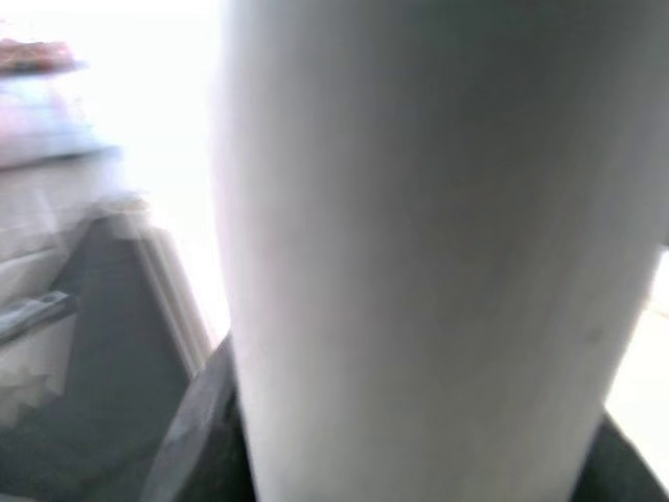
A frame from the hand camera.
Is it the leg at 418,272 or pixel 220,358 that's closer to the camera?
The leg at 418,272, by the look of it.
If you stretched a string from pixel 220,358 straight to pixel 524,149, how long would it be?
~2 inches
Need depth of pixel 256,159 from the camera.
Maybe 2 inches.
Please estimate how far pixel 490,207 lies from pixel 256,159.
Looks like 1 inch.
From the camera's point of view, is pixel 457,33 more than 3 inches away? (yes/no)
no
Does the gap between the lens and pixel 299,17 exceed 3 inches? (yes/no)
no
